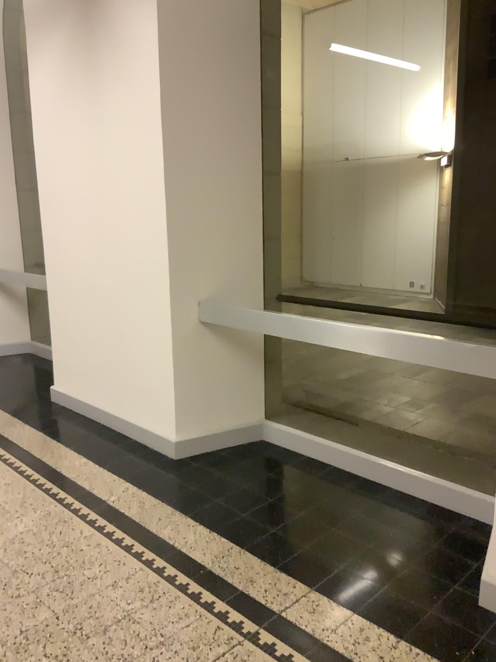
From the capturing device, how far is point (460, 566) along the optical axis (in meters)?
2.45

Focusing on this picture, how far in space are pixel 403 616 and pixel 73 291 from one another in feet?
10.1

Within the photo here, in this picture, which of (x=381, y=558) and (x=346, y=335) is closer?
(x=381, y=558)

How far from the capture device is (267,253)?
11.8ft

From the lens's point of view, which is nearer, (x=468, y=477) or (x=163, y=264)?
(x=468, y=477)

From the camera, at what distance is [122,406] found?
3.97m

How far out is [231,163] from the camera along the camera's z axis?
344 centimetres

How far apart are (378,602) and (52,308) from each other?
320 cm

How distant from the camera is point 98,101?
3.61m

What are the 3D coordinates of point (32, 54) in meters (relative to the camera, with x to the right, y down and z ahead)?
(-1.55, -1.99, 4.15)

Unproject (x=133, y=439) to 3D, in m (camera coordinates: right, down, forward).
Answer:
(-0.75, 0.71, 3.82)

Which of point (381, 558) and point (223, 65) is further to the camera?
point (223, 65)

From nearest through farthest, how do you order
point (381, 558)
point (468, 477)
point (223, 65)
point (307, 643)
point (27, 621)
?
point (307, 643)
point (27, 621)
point (381, 558)
point (468, 477)
point (223, 65)

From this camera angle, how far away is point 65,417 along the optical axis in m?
4.34

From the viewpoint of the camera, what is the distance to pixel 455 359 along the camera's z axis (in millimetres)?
2367

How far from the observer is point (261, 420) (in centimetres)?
388

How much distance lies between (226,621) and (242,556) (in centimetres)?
40

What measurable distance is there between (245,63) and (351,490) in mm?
2475

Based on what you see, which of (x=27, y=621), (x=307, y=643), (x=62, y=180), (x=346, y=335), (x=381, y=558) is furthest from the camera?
(x=62, y=180)

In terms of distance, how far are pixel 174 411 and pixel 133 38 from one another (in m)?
2.17

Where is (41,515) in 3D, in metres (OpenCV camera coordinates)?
(-1.03, 0.92, 2.92)

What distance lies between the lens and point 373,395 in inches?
182

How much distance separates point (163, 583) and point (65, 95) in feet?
10.2
